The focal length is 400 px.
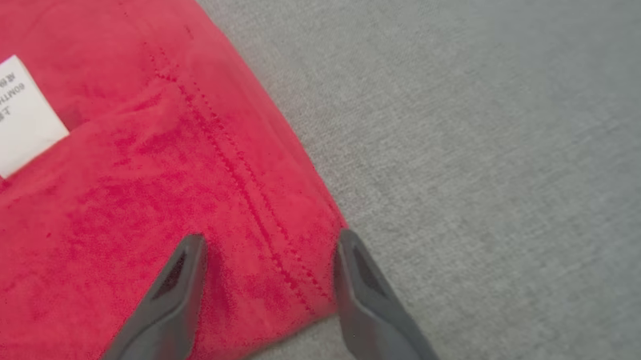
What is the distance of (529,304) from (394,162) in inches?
1.92

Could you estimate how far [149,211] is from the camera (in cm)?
11.1

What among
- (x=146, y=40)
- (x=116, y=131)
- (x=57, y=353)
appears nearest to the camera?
(x=57, y=353)

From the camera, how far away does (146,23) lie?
153 millimetres

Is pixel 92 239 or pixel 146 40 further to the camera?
pixel 146 40

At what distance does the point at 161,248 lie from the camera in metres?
0.107

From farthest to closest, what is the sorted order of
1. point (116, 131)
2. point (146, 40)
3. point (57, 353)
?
point (146, 40)
point (116, 131)
point (57, 353)

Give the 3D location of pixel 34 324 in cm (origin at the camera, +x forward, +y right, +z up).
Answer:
(9.7, -8.0, -4.0)

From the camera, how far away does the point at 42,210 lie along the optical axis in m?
0.109

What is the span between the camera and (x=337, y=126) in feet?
0.414

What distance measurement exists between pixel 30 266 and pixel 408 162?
0.115 m

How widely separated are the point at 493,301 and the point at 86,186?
0.117m

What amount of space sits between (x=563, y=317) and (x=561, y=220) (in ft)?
0.079

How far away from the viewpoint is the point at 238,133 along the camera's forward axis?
121mm

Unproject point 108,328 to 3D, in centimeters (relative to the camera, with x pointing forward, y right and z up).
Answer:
(9.8, -5.8, -4.0)

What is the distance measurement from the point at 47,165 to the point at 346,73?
101 millimetres

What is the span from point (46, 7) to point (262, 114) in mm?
124

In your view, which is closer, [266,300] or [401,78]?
[266,300]

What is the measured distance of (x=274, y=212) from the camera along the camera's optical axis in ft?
0.362

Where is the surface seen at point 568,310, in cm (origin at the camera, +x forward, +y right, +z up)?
(9.8, 5.7, -3.1)

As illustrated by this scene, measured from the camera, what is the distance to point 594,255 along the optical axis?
104mm

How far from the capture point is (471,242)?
106 mm

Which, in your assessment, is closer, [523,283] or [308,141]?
[523,283]
